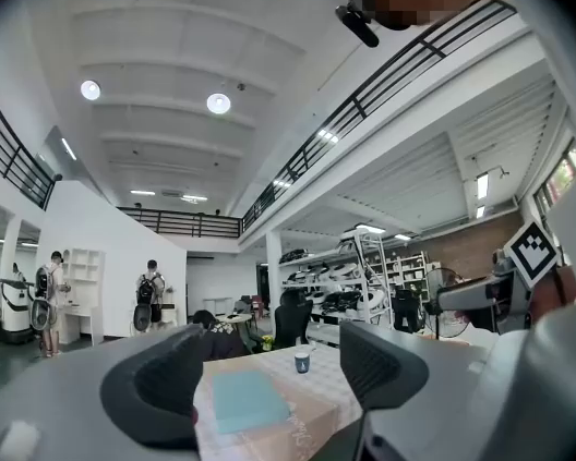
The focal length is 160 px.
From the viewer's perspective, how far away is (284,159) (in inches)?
211.56

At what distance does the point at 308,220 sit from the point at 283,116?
2983 mm

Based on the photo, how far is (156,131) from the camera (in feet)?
13.335

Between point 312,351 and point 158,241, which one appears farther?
point 158,241

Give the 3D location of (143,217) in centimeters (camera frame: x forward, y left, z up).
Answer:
(414.9, 455.4, 50.0)

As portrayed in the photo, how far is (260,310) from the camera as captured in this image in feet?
19.894

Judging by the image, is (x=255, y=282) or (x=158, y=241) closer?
(x=158, y=241)

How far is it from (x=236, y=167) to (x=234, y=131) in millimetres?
1758

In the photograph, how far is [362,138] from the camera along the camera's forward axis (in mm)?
1704

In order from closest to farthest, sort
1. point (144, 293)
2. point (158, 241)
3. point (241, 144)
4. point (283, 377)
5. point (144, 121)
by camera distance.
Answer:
point (283, 377) → point (144, 293) → point (158, 241) → point (144, 121) → point (241, 144)

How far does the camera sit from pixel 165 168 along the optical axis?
18.105ft

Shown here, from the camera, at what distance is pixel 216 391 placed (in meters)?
0.421

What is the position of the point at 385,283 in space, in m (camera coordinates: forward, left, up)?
(1.960, -1.306, -0.689)

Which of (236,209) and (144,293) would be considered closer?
(144,293)

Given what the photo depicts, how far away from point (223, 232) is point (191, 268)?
173.3 cm

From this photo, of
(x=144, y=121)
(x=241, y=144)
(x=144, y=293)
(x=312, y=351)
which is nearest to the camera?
(x=312, y=351)

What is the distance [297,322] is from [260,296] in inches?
207.59

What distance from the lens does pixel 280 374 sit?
2.128ft

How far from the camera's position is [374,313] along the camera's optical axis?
1666mm

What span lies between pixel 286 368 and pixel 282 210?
8.996 ft

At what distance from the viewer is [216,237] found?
521.8 cm

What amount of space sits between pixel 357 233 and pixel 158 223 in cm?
546.9

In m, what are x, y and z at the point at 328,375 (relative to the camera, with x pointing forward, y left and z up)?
(0.607, -0.207, -0.682)
